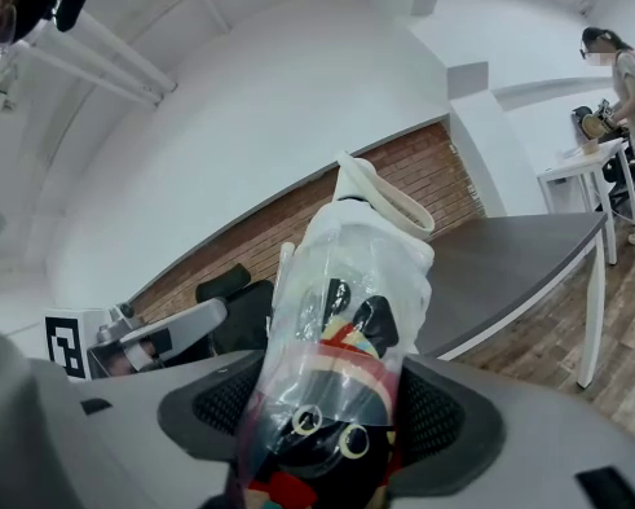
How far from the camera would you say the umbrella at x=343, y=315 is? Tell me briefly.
About 0.075 meters from the camera.
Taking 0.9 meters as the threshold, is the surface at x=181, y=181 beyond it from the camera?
yep
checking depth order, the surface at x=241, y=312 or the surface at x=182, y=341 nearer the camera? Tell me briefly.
The surface at x=182, y=341, it seems.
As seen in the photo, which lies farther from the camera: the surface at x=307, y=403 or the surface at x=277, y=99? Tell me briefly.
The surface at x=277, y=99 is further.
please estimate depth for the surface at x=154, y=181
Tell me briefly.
It's roughly 1.275 meters from the lens.
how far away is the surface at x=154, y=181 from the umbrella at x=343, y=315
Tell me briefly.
Estimated: 1.880 meters.
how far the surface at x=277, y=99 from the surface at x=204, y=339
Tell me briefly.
Best guess: 1.463 meters.
